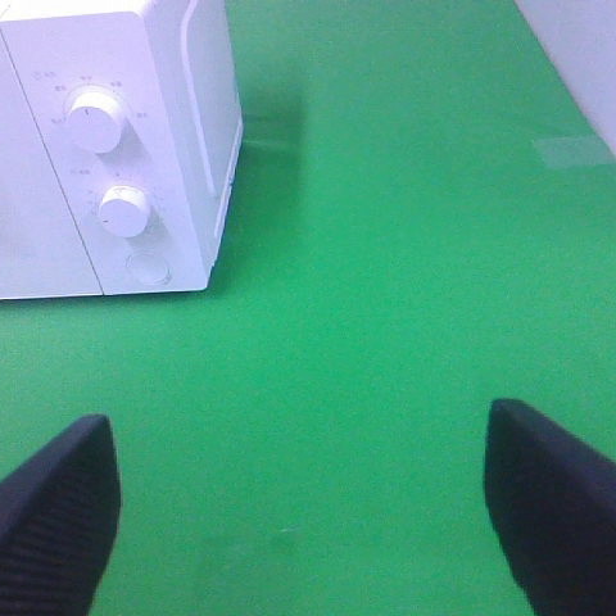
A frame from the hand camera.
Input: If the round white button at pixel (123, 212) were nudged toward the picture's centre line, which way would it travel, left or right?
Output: right
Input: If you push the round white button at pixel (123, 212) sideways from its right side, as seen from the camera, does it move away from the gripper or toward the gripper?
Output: away from the gripper
